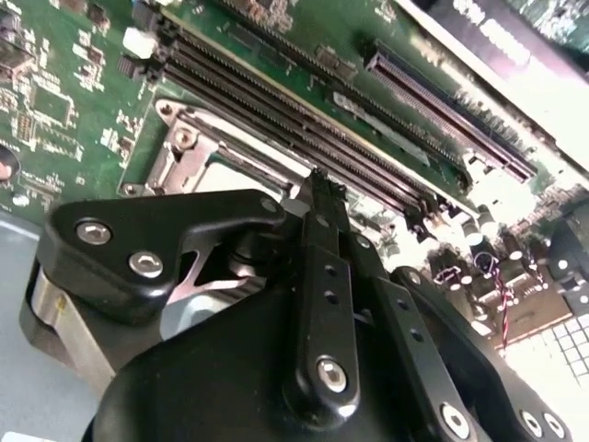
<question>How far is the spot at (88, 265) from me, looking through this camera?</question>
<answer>66 millimeters</answer>
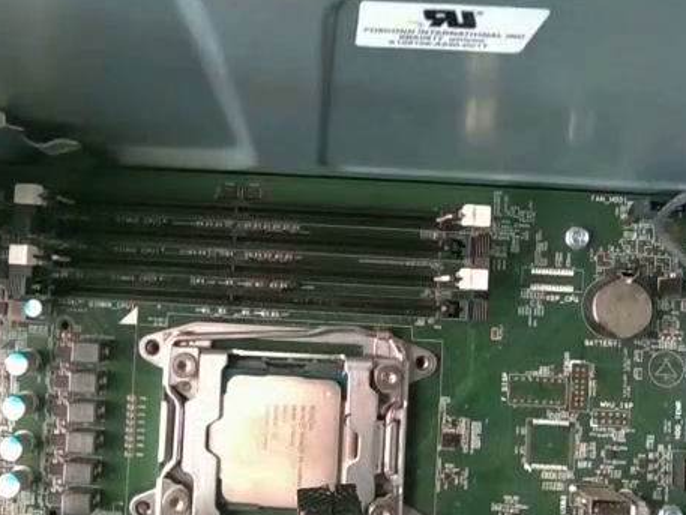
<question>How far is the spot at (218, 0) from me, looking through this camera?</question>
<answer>96 millimeters</answer>
